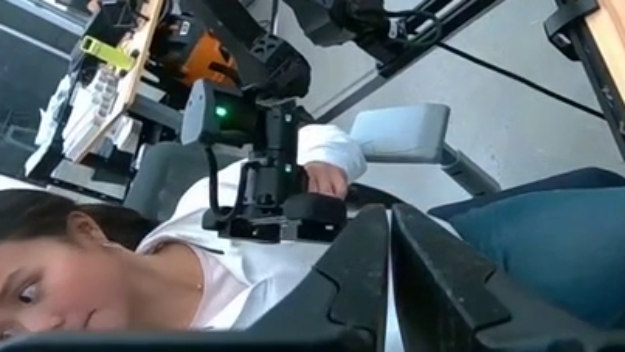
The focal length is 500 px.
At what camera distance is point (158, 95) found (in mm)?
3390

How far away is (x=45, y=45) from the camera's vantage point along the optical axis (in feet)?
13.855

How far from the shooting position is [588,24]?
1.655 ft

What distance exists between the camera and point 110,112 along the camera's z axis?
2829mm

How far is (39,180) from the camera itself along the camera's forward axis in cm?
357.4

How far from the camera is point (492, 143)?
4.956 ft

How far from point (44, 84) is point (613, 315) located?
4556 millimetres

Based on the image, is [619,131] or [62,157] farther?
[62,157]

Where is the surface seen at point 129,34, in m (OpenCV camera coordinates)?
(-1.076, -0.837, 2.995)

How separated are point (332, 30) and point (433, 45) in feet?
0.485

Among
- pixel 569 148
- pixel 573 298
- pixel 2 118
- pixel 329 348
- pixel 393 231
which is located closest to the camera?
pixel 329 348

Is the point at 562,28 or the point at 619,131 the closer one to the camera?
the point at 619,131

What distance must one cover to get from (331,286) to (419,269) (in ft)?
0.063

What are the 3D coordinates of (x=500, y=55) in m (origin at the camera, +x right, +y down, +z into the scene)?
(0.616, -0.395, 1.588)

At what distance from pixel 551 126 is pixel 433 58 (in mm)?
632

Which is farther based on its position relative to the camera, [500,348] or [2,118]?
[2,118]

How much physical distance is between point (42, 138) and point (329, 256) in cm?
386.7

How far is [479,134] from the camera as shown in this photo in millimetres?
1565

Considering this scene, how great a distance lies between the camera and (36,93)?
13.706 feet

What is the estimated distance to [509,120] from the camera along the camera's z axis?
148.4cm

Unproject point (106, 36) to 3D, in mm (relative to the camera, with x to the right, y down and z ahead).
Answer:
(-1218, -831, 3014)

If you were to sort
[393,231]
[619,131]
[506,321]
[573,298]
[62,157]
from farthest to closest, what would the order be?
[62,157] > [573,298] > [619,131] > [393,231] > [506,321]

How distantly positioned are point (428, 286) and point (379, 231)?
0.52 inches
